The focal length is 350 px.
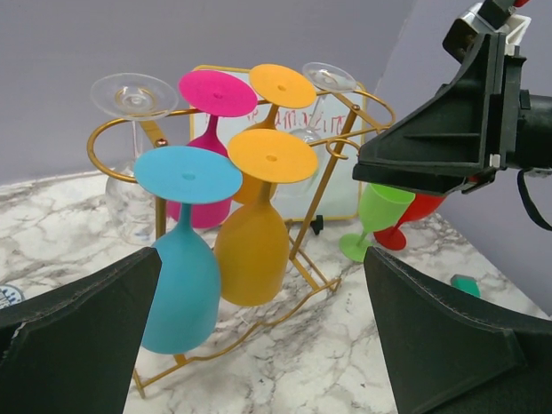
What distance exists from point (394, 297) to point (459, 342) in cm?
4.0

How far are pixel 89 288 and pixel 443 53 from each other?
0.93 metres

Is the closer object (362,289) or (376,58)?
(362,289)

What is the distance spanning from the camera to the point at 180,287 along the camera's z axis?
0.28 m

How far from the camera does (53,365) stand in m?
0.08

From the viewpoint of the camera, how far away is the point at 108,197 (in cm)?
35.8

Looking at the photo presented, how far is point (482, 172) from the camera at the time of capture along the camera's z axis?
24.8cm

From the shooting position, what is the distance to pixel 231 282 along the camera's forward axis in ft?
1.13

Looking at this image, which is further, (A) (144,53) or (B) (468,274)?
(B) (468,274)

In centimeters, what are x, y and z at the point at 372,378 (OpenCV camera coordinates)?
(14.6, 26.1, 51.9)

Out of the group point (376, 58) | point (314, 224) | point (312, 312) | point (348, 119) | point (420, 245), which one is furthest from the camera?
point (376, 58)

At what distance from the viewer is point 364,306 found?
0.61 meters

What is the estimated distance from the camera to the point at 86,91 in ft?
1.98

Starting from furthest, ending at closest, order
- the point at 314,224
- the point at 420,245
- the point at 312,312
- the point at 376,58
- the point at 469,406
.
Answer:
the point at 376,58, the point at 420,245, the point at 314,224, the point at 312,312, the point at 469,406

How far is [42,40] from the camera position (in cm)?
52.1

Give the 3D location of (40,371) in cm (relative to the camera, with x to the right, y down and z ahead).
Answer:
(-5.1, 3.6, 7.4)

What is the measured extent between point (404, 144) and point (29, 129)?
62.9 cm

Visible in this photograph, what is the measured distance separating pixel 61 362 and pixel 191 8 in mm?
645

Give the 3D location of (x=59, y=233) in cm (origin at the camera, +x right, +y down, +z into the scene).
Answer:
(-36.7, 4.4, 58.4)

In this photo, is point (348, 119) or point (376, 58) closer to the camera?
point (348, 119)

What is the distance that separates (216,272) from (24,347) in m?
0.24

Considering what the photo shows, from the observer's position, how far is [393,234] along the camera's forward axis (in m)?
0.75

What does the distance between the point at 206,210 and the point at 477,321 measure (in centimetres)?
36.4
